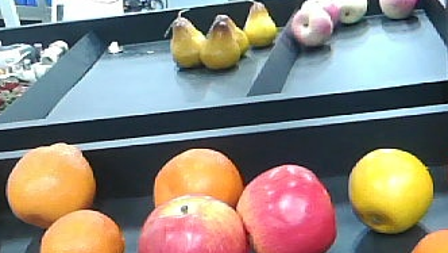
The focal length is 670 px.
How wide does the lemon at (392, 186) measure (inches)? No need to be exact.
3 inches
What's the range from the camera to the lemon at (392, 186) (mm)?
631 millimeters
